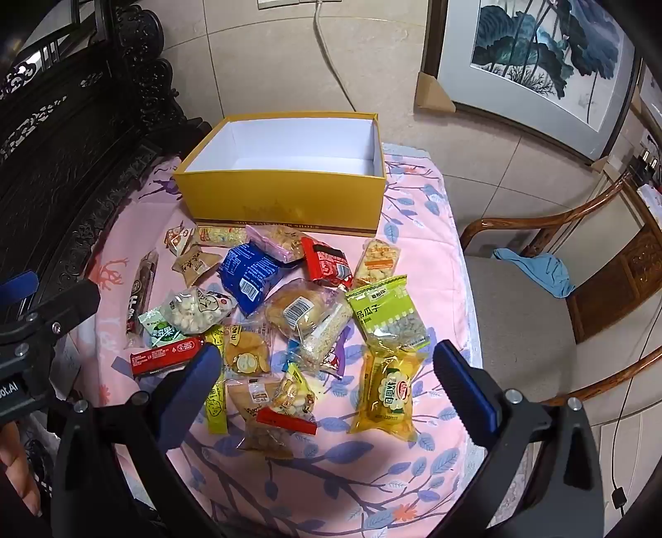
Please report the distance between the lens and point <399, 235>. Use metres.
Its depth is about 0.404 m.
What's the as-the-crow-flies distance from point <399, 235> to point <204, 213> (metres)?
Straight line: 0.331 m.
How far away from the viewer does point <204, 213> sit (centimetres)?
Roughly 39.3 cm from the viewpoint.
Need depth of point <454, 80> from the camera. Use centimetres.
That's 37.7 cm.
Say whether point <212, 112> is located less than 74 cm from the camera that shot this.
yes
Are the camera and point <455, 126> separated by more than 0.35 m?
yes
